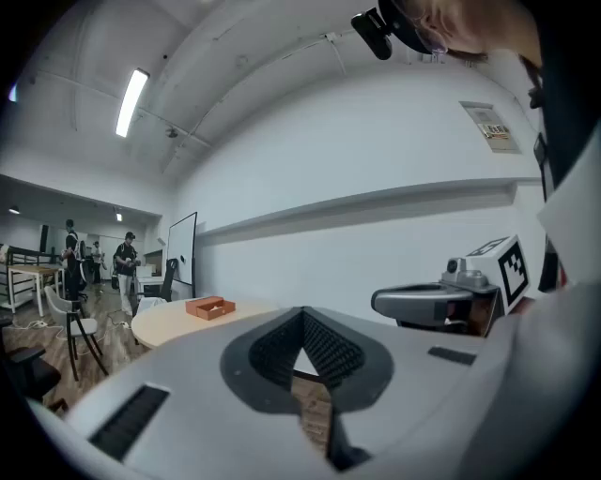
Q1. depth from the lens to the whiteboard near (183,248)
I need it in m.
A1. The whiteboard near (183,248) appears at a camera distance of 1.563 m.

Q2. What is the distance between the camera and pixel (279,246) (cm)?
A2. In this image, the depth of pixel (279,246) is roughly 121.0 cm.

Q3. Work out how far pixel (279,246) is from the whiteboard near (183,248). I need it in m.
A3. The straight-line distance between pixel (279,246) and the whiteboard near (183,248) is 1.421 m.

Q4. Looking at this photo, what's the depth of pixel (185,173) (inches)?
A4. In camera coordinates, pixel (185,173) has a depth of 94.7 in.

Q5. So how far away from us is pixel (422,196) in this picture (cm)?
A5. Pixel (422,196) sits 74.9 cm from the camera.

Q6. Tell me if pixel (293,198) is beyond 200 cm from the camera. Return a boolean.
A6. False

